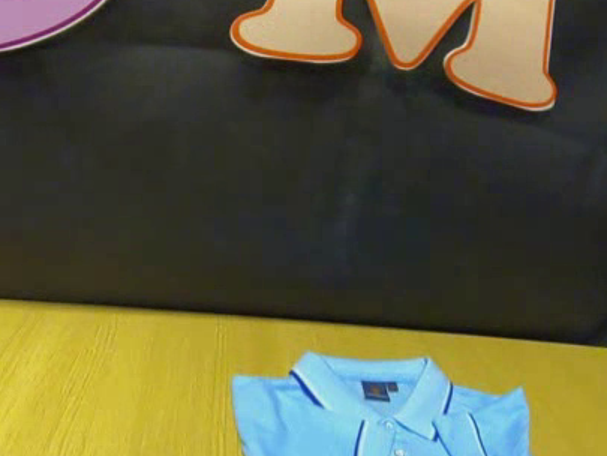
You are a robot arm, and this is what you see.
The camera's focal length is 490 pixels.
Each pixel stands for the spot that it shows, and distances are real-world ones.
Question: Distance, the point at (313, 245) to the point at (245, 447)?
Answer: About 24.6 cm

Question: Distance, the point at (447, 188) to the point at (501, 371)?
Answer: About 25.0 cm

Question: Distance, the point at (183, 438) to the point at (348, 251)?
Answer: About 27.7 cm

